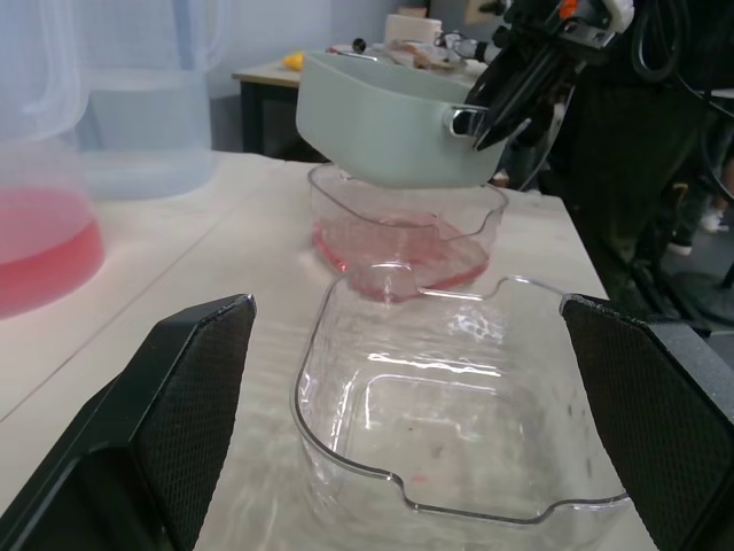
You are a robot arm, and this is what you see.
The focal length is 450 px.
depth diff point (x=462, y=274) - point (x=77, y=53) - 11 centimetres
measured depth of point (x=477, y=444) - 27 centimetres
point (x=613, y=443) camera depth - 8 centimetres
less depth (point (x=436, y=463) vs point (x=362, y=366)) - point (x=436, y=463)
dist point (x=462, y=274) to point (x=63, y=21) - 34 centimetres
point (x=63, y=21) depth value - 28 centimetres
